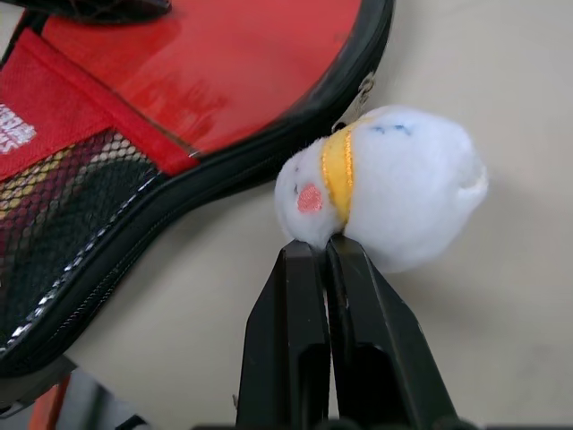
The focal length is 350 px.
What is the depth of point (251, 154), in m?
0.136
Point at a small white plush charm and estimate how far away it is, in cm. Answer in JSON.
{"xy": [385, 184], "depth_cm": 8.5}
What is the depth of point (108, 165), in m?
0.142
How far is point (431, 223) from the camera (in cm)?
8.6
